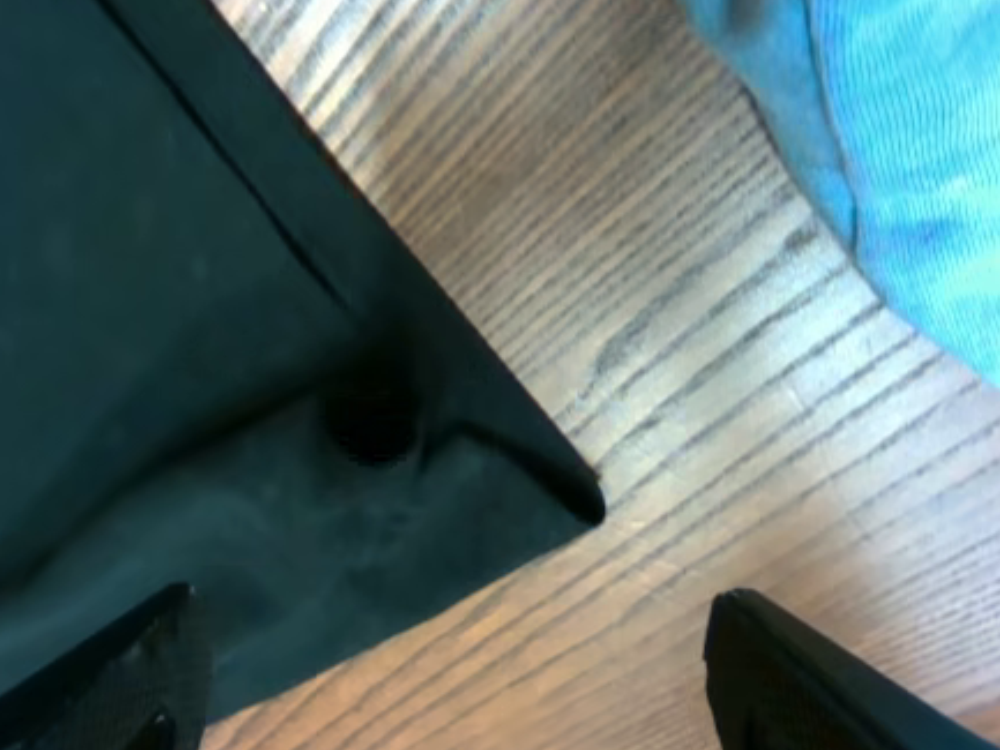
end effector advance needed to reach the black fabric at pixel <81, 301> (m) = 0.083
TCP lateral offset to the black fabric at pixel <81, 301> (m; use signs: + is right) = -0.084
